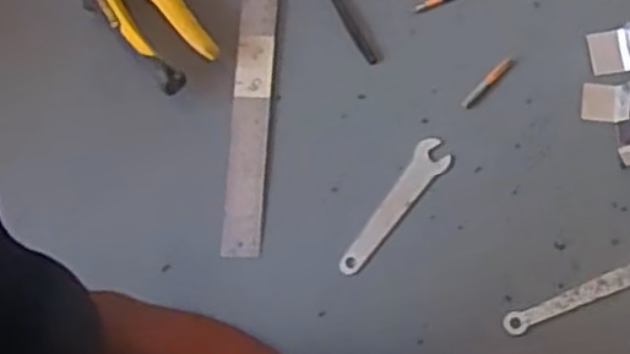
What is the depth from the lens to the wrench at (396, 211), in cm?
61.6
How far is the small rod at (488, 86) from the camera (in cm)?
62.8
